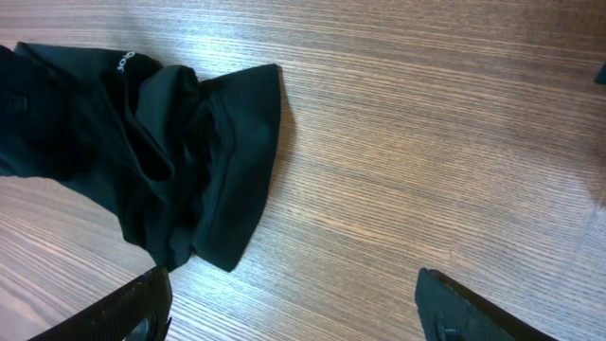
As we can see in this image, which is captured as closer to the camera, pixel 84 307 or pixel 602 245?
pixel 602 245

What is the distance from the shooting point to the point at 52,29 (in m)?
0.363

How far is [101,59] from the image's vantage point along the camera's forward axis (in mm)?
304

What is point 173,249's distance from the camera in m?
0.324

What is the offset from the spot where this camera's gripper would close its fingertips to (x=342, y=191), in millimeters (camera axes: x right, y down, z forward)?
(37, -15, 174)

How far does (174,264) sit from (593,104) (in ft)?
1.272

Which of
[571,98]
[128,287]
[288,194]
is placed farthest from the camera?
[288,194]

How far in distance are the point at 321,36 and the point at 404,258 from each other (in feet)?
0.656

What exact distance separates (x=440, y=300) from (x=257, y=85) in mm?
239

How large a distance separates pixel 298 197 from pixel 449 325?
0.686 feet

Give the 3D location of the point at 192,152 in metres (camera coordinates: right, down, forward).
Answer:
(-0.104, -0.016, 0.297)

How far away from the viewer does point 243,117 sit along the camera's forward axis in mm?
282

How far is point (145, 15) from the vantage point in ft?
1.040

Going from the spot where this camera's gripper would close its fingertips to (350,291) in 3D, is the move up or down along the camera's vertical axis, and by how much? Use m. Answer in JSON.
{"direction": "down", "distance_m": 0.075}

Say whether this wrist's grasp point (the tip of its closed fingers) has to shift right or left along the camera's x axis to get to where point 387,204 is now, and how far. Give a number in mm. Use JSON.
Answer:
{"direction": "right", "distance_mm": 74}

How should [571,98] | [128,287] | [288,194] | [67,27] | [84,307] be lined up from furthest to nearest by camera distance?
[84,307]
[67,27]
[288,194]
[571,98]
[128,287]

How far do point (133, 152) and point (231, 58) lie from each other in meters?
0.132

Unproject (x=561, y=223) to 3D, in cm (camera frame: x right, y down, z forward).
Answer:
(18.8, 3.8, 21.9)

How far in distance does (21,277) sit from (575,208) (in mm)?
648

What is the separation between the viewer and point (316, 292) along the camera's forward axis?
0.287 meters

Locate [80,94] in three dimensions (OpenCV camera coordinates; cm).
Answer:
(-22.1, -7.6, 30.7)

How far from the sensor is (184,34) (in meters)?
0.304

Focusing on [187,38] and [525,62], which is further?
[187,38]

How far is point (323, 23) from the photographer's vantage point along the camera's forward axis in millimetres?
258

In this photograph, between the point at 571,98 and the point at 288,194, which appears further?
the point at 288,194

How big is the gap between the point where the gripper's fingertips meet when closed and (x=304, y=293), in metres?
0.214

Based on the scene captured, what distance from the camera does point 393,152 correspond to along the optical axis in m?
0.251
